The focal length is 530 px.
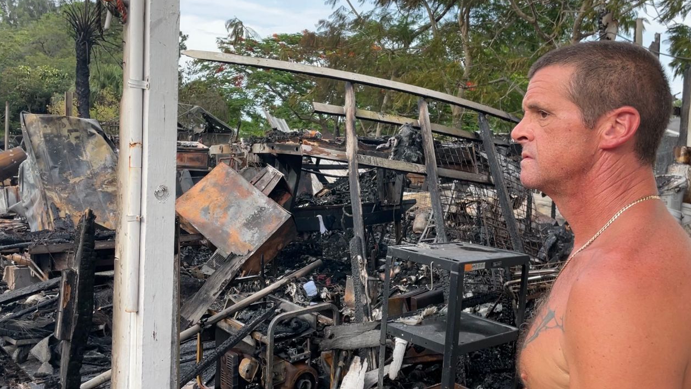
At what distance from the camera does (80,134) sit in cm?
880

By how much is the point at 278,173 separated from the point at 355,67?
295 inches

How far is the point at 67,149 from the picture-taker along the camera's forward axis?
868cm

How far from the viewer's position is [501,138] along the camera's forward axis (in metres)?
7.07

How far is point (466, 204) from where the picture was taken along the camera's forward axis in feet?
19.8

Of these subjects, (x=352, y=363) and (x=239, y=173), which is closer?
(x=352, y=363)

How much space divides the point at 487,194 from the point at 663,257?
4.99m

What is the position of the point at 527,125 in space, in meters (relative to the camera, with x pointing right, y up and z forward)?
(0.52, 0.20, 1.51)

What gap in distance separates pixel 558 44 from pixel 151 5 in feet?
29.3

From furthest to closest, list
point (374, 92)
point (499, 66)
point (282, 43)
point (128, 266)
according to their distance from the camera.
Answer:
point (282, 43) > point (374, 92) > point (499, 66) > point (128, 266)

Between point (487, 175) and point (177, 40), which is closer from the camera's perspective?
point (177, 40)

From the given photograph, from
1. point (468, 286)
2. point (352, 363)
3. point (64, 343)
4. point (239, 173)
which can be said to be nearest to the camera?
point (64, 343)

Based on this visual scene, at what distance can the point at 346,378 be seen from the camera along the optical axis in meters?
3.90

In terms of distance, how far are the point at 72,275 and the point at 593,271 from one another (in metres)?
2.42

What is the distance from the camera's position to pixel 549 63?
1483 mm

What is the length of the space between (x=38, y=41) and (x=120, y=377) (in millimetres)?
43370

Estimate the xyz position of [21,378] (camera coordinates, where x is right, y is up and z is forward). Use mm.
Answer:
(-3018, -1713, 4901)

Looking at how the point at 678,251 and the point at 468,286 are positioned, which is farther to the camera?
the point at 468,286

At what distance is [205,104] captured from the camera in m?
24.8

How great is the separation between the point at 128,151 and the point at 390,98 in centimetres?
1317

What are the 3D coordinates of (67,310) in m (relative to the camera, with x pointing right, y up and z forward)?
(-1.36, -0.57, 2.58)

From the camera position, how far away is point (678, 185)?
232 inches

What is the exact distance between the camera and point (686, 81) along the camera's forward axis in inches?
304
